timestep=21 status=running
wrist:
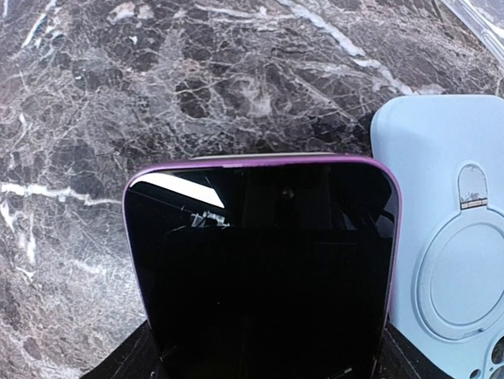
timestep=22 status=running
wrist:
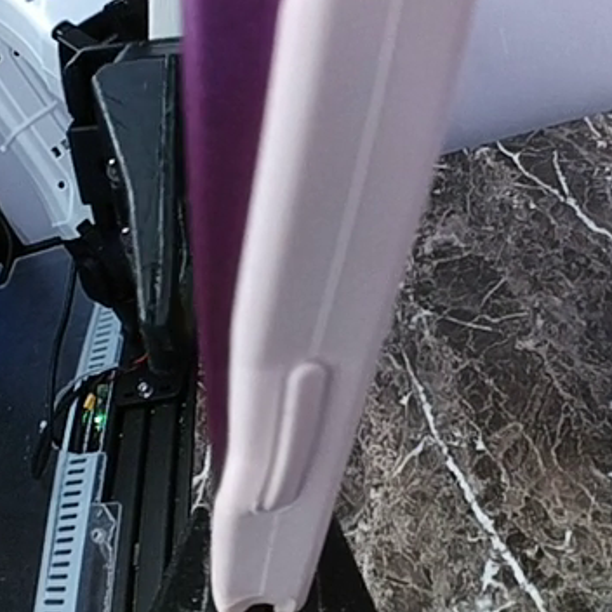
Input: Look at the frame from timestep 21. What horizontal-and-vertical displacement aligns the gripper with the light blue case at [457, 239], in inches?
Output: 2.9 inches right and 1.1 inches up
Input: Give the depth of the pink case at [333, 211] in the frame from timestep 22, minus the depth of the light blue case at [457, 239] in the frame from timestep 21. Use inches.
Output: -2.0 inches
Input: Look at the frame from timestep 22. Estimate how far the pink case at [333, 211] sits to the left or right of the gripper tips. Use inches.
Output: 0.2 inches right
